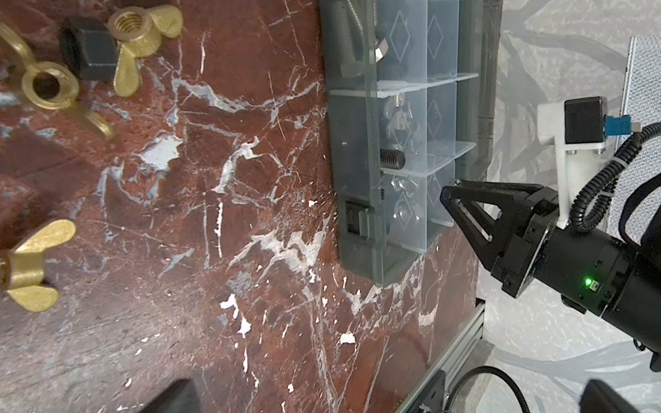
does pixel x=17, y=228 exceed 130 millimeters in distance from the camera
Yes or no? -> Yes
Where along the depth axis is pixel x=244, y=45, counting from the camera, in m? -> Approx. 0.233 meters
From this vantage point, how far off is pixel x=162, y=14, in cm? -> Approx. 18.9 centimeters
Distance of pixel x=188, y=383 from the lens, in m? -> Approx. 0.102 meters
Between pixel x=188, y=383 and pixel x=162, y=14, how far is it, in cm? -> Approx. 15.9 centimeters
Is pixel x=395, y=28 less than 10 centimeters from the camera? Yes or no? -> No
